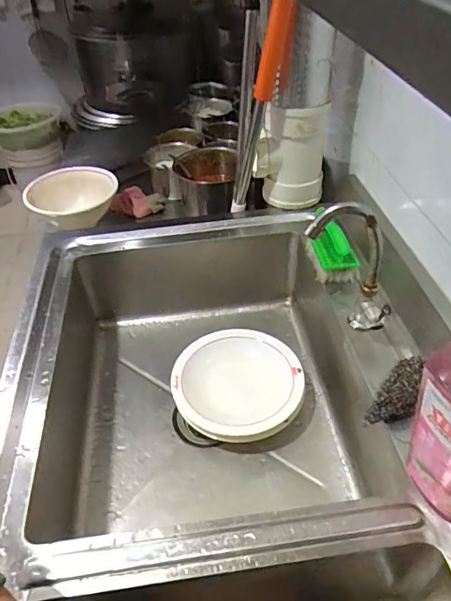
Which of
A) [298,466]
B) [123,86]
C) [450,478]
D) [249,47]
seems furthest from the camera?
[123,86]

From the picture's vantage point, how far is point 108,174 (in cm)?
104.6

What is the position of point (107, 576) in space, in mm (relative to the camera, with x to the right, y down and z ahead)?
(-112, 262, 451)

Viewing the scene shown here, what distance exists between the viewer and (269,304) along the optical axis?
961mm

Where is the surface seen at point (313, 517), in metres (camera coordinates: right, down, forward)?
(0.089, 0.219, 0.481)

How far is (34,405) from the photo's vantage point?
1.994ft

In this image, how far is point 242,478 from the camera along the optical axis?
705mm

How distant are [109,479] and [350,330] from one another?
0.420 m

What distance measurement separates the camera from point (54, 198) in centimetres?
110.7

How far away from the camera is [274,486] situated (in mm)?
689

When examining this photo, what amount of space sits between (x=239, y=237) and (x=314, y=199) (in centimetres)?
16.4

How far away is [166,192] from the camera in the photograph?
108.2cm

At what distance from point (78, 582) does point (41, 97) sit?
2447 mm

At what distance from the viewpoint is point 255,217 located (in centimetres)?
88.6

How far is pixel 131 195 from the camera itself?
1.118 metres

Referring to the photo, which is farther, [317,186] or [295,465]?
[317,186]

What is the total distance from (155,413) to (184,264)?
28.2 cm

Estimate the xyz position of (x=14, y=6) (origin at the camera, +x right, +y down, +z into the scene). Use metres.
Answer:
(-0.981, -1.366, 2.174)

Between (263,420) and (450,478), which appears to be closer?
(450,478)

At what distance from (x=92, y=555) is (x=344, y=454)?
411mm

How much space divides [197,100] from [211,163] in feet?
1.360

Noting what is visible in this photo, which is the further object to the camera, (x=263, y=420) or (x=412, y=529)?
(x=263, y=420)

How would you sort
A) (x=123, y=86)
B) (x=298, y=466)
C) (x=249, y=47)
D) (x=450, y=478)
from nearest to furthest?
(x=450, y=478) < (x=298, y=466) < (x=249, y=47) < (x=123, y=86)
